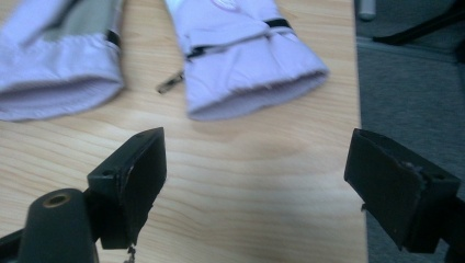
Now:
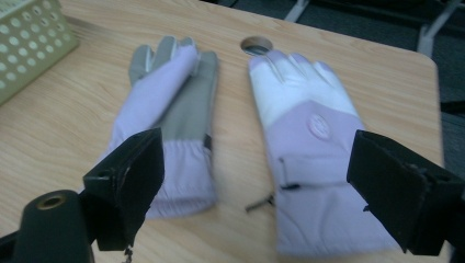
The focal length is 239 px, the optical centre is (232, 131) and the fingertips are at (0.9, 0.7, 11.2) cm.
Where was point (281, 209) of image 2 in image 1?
[188, 75]
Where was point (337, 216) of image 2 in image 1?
[242, 65]
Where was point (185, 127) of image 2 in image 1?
[85, 25]
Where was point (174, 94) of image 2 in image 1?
[72, 0]
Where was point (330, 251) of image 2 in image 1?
[233, 90]
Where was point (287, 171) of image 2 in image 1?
[191, 40]
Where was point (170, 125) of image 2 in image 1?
[68, 27]
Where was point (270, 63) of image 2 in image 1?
out of view
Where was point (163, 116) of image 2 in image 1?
[60, 20]
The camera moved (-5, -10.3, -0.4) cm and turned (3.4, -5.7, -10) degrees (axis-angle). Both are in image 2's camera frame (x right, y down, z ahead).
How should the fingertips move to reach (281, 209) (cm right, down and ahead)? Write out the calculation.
Match in image 1: (188, 75)
Lens distortion: small
Without the rotation = (188, 75) rotated by (-3.4, 5.7, 10) degrees = (221, 86)
Parallax in y = 86 − 209 = -123 px
Pixels from centre = 86 − 131 = -45 px
Depth = (focal length × move down − pixels from centre × move ahead) ÷ parallax = (239 × (-10.3) − (-45) × (-0.4)) ÷ (-123) = (-2461.7 − 18) ÷ (-123) = -2479.7 ÷ (-123) = 20.2 cm
Right of the camera = (x − centre x) × depth ÷ focal length = (281 − 232) × 20.2 ÷ 239 = 4.1 cm
Down from the camera = (y − centre y) × depth ÷ focal length = (209 − 131) × 20.2 ÷ 239 = 6.6 cm
Offset = (right, down, depth) − fingertips = (4.1, 6.6, 20.2) − (0.9, 0.7, 11.2) = (3.2, 5.9, 9.0) cm
Would closing now pinch that exact spot? no
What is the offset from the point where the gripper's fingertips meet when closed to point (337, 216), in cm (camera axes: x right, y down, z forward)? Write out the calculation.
Match in image 1: (242, 65)
Lens distortion: small
Without the rotation = (242, 65) rotated by (-3.4, 5.7, 10) degrees = (276, 84)
Parallax in y = 84 − 216 = -132 px
Pixels from centre = 84 − 131 = -47 px
Depth = (focal length × move down − pixels from centre × move ahead) ÷ parallax = (239 × (-10.3) − (-47) × (-0.4)) ÷ (-132) = (-2461.7 − 18.8) ÷ (-132) = -2480.5 ÷ (-132) = 18.8 cm
Right of the camera = (x − centre x) × depth ÷ focal length = (337 − 232) × 18.8 ÷ 239 = 8.3 cm
Down from the camera = (y − centre y) × depth ÷ focal length = (216 − 131) × 18.8 ÷ 239 = 6.7 cm
Offset = (right, down, depth) − fingertips = (8.3, 6.7, 18.8) − (0.9, 0.7, 11.2) = (7.4, 6.0, 7.6) cm
Would closing now pinch that exact spot? no
